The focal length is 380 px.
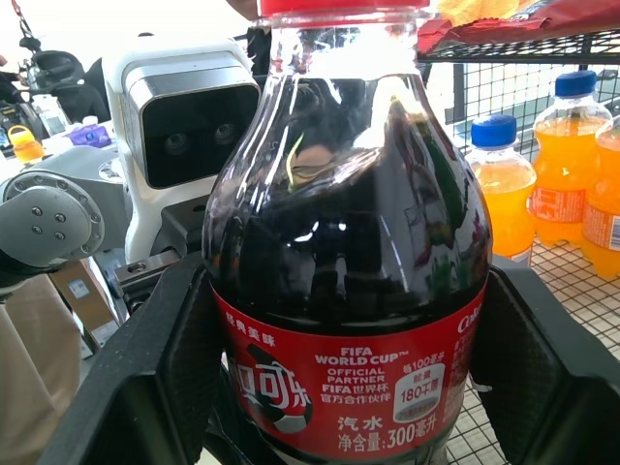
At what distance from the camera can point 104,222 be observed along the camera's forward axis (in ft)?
0.680

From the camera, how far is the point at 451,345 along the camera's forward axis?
0.066 metres

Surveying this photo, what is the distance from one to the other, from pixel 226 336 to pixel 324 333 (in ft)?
0.077

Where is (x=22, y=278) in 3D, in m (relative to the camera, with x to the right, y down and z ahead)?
(-0.184, 0.030, 0.246)

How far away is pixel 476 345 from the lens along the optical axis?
0.260ft

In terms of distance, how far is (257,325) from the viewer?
0.066 m

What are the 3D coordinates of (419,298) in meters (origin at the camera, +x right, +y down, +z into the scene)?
(0.018, 0.011, 0.060)

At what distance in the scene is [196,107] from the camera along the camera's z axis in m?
0.113

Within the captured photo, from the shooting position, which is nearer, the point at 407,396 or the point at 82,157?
the point at 407,396

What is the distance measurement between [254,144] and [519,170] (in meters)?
0.256

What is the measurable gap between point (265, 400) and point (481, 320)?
0.046 metres

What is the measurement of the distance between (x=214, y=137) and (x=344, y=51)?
0.070 meters

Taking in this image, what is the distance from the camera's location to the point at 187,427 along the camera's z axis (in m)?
0.064

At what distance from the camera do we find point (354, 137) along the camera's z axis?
66mm

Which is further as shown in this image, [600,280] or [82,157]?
[600,280]

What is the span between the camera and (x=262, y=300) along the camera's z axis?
6.4cm

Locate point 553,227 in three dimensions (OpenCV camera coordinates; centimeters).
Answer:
(24.0, -0.5, 36.8)

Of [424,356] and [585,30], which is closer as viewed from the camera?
[424,356]

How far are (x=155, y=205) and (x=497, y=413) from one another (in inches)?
4.85

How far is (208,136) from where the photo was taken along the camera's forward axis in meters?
0.123

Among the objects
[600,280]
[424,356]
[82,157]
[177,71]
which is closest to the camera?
[424,356]

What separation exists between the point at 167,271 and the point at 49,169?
173 millimetres

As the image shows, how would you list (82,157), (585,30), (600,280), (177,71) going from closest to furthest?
1. (177,71)
2. (585,30)
3. (82,157)
4. (600,280)
